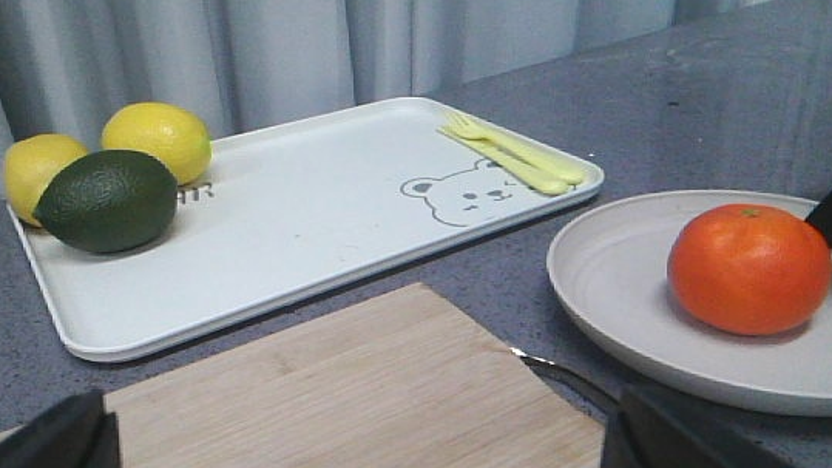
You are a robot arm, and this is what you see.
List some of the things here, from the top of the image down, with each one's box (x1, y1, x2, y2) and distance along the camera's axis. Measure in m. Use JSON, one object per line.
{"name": "white tray", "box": [12, 97, 604, 363], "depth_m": 0.539}
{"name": "yellow lemon", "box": [102, 102, 211, 185], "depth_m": 0.543}
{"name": "yellow plastic fork", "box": [446, 111, 585, 185], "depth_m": 0.655}
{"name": "yellow lemon", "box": [3, 133, 88, 227], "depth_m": 0.500}
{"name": "green avocado", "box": [34, 150, 178, 253], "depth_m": 0.453}
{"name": "black utensil", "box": [509, 346, 619, 415], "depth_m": 0.357}

